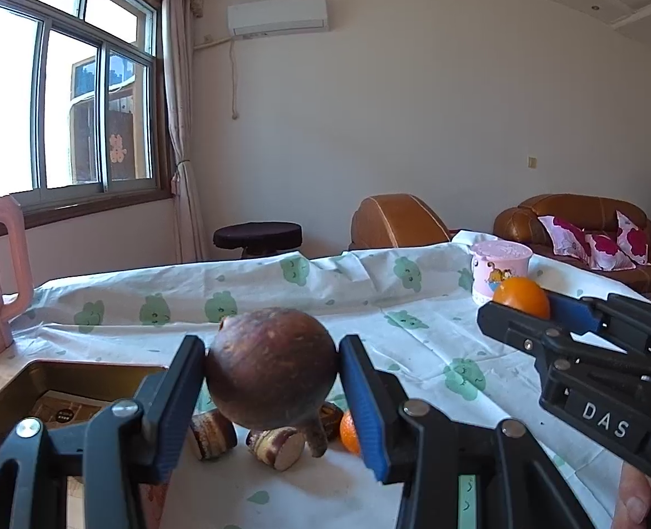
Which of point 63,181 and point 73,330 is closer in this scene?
point 73,330

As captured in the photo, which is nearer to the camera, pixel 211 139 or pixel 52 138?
pixel 52 138

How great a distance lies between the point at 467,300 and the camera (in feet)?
1.628

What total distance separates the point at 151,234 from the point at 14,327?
1770 millimetres

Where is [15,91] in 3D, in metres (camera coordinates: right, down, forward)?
(-1.259, -0.737, 0.826)

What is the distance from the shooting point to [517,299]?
0.155m

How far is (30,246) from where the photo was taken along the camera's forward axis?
95.0 cm

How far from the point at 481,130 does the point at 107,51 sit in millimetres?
2697

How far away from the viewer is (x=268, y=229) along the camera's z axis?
7.252 feet

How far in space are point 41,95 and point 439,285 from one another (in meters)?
1.654

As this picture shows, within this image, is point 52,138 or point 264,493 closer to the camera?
point 264,493

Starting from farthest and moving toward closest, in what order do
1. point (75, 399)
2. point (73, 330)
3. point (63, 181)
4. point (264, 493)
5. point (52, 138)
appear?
point (63, 181)
point (52, 138)
point (73, 330)
point (75, 399)
point (264, 493)

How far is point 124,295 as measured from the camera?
40.6 cm

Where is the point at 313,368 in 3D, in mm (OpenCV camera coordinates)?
(-3, 33, 105)

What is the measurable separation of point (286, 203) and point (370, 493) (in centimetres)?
246.2

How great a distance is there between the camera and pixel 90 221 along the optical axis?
1350mm

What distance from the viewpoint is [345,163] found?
247.3 cm

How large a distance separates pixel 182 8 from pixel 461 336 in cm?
275.9

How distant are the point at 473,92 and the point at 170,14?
2.376 metres

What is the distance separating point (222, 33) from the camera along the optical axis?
7.209 feet

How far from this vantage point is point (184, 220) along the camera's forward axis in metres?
2.232

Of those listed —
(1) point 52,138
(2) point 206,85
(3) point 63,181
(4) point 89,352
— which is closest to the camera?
(4) point 89,352

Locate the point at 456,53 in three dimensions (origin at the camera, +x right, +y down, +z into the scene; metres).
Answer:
(1.138, -1.671, 2.222)
